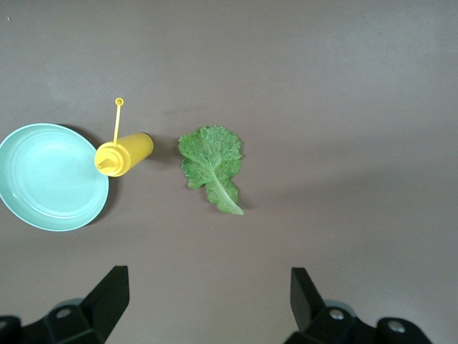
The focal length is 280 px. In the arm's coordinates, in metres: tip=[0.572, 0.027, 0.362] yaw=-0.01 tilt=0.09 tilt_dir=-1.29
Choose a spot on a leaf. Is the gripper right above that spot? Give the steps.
Leaf: at (210, 148)
Where the gripper would land: (218, 168)
Error right in the picture ≈ -0.012 m
Error up in the picture ≈ 0.036 m
Picture right, in the arm's axes = (cos(yaw), sin(yaw)) = (cos(-0.01), sin(-0.01)) = (1.000, -0.010)
Picture up, in the arm's axes = (-sin(yaw), cos(yaw)) = (0.010, 1.000)
Move = error right × picture right + error up × picture up = -0.012 × (1.000, -0.010) + 0.036 × (0.010, 1.000) = (-0.012, 0.036) m
Target = tip + move = (0.572, 0.027) + (-0.012, 0.036) = (0.560, 0.063) m
Distance to move = √((-0.012)² + 0.036²) = 0.038 m
Lined up (within 0.02 m)? 0.038 ≥ 0.02, so no
